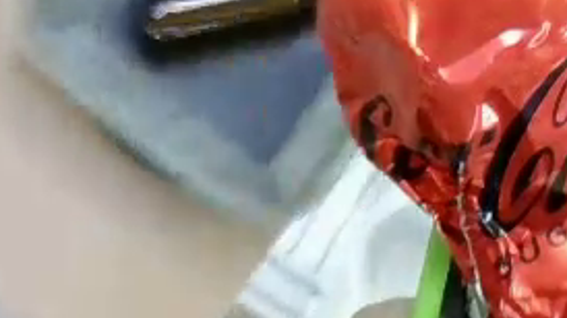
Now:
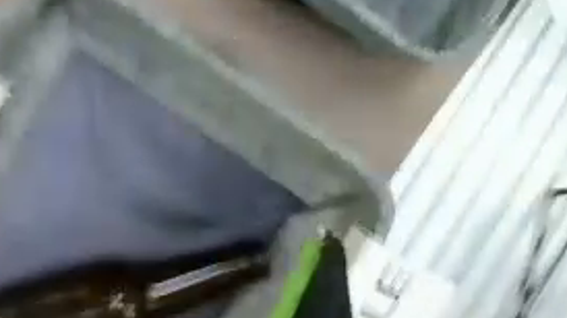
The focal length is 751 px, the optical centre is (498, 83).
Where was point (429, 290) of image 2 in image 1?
out of view
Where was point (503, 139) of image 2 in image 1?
out of view
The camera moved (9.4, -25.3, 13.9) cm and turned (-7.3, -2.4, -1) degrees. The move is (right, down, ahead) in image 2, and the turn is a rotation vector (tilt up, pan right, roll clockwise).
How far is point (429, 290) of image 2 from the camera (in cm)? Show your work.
In image 1: out of view, so can't triangulate
Depth by eye ≈ 40.9 cm
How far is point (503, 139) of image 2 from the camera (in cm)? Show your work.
In image 1: out of view, so can't triangulate
Depth by eye ≈ 67.4 cm
